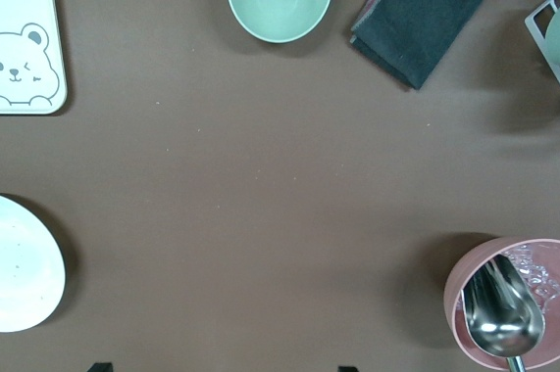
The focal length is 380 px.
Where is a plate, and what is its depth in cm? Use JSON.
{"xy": [1, 273], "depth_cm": 58.2}
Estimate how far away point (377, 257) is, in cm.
58.0
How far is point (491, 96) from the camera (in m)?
0.506
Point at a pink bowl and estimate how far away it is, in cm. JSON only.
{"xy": [548, 252], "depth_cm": 53.1}
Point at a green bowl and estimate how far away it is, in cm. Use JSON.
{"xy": [274, 20], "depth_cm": 47.5}
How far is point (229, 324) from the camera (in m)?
0.618
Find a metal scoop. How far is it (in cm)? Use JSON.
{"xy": [504, 318], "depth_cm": 53.0}
